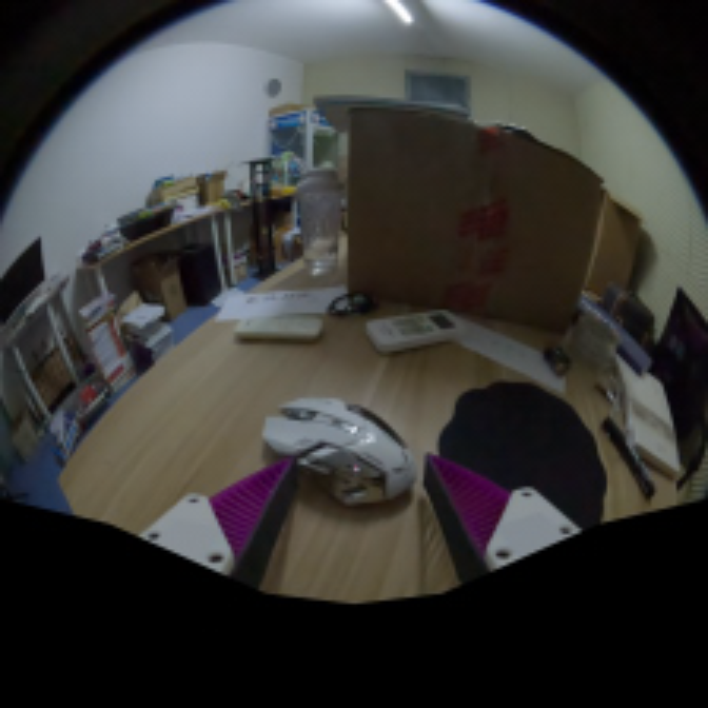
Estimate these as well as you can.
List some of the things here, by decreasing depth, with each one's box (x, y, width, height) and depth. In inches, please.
- cardboard box: [196, 171, 32, 34]; 71.6 in
- cardboard box: [133, 253, 53, 66]; 61.7 in
- cardboard box: [158, 177, 41, 25]; 61.4 in
- clear plastic bottle: [297, 168, 44, 107]; 17.5 in
- white paper sheet: [215, 288, 130, 34]; 17.4 in
- white paper sheet: [455, 316, 111, 79]; 14.7 in
- white remote control: [234, 316, 88, 25]; 14.1 in
- white remote control: [367, 310, 91, 44]; 14.0 in
- cardboard box: [348, 107, 256, 225]; 13.2 in
- black mouse pad: [439, 382, 168, 146]; 9.1 in
- white computer mouse: [262, 398, 155, 108]; 6.6 in

